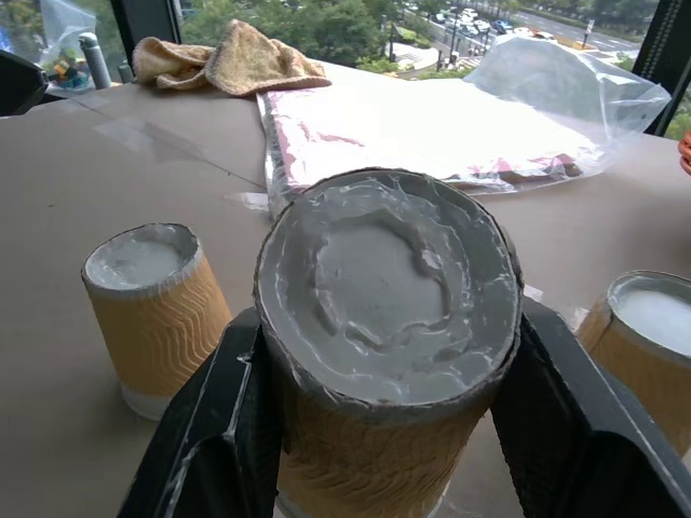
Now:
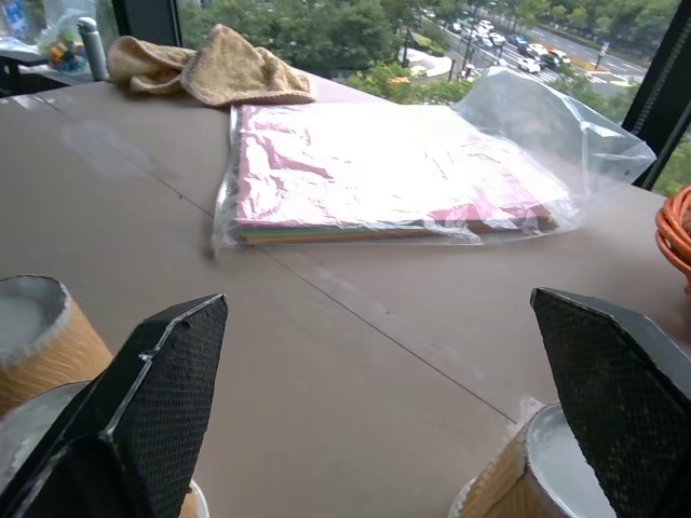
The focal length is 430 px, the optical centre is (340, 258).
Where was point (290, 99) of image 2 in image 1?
[311, 83]
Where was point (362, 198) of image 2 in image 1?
[400, 159]
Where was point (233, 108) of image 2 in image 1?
[259, 95]
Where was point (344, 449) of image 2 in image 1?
hidden
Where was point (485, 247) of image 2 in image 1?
[518, 194]
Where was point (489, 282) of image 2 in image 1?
[529, 220]
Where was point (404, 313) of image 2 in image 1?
hidden
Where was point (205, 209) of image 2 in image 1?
[255, 182]
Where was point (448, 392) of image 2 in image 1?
hidden
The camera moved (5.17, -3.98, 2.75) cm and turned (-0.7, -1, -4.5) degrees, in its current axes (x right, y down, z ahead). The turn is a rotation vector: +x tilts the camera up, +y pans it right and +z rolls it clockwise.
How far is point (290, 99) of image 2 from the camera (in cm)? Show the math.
In image 1: (311, 83)
Lens distortion: small
Without the rotation = (311, 83) rotated by (0.7, 1, 4.5) degrees = (332, 76)
Shift in x = 332 − 290 = 42 px
Pixels from centre = 332 − 340 = -8 px
Depth = (focal length × move right − pixels from centre × move ahead) / shift = (430 × 5.17 − (-8) × 2.75) / 42 = (2223.1 − (-22)) / 42 = 2245.1 / 42 = 53.5 cm
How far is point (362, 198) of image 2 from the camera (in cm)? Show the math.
In image 1: (400, 159)
Lens distortion: small
Without the rotation = (400, 159) rotated by (0.7, 1, 4.5) degrees = (416, 159)
Shift in x = 416 − 362 = 54 px
Pixels from centre = 416 − 340 = 76 px
Depth = (focal length × move right − pixels from centre × move ahead) / shift = (430 × 5.17 − 76 × 2.75) / 54 = (2223.1 − 209) / 54 = 2014.1 / 54 = 37.3 cm
